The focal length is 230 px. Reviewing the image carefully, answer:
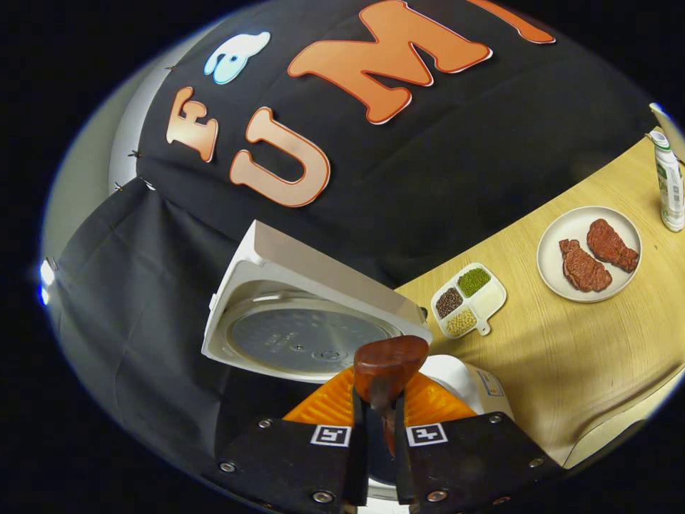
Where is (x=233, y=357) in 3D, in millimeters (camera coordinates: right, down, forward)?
(-146, 143, 247)

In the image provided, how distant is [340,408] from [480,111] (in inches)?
22.31

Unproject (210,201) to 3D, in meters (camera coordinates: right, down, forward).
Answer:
(-0.530, -0.246, 0.780)

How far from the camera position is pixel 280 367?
0.280 metres

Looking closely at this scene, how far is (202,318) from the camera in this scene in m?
0.804

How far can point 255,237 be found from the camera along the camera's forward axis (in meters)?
0.136

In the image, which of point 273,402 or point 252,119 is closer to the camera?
point 252,119

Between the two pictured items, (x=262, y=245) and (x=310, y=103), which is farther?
(x=310, y=103)

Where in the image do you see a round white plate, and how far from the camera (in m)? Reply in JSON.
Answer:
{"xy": [552, 250], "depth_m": 0.284}

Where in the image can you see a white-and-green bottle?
[670, 185]

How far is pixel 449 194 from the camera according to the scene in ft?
1.689

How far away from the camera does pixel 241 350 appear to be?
246mm

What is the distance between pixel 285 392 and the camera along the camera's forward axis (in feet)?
2.447

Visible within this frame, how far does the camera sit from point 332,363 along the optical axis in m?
0.272

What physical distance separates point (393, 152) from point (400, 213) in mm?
199

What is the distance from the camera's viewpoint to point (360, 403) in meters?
0.087

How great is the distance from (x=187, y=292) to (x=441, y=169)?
3.544ft

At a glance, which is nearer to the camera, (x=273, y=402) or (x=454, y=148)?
(x=454, y=148)

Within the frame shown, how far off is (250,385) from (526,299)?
0.920 metres
